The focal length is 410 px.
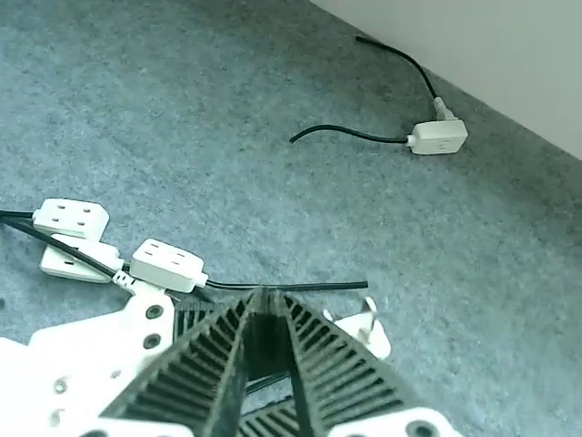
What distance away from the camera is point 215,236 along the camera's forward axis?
1.127ft

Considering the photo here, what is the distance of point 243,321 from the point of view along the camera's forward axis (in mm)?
111

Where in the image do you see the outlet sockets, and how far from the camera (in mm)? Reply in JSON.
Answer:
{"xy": [166, 265], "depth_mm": 292}

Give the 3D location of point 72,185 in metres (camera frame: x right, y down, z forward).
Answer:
(-0.194, -0.029, 0.349)

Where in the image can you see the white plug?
(364, 335)

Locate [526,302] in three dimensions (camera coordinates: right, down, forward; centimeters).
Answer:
(19.3, 7.1, 35.3)

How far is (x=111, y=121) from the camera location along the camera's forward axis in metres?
0.379

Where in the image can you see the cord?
(300,287)

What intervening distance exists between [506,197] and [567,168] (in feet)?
0.288

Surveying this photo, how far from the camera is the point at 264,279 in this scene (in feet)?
1.091

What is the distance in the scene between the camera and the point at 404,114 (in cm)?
42.8

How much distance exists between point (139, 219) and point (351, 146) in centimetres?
20.5

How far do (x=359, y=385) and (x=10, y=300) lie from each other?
316 mm

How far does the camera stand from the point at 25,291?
0.309 meters

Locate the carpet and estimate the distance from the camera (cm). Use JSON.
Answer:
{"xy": [227, 117], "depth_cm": 39.6}

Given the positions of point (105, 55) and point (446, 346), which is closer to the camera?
point (446, 346)

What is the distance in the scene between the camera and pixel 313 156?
1.279 feet

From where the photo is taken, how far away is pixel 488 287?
1.162 feet

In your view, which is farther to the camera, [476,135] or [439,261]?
[476,135]

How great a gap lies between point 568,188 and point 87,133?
46.6 centimetres
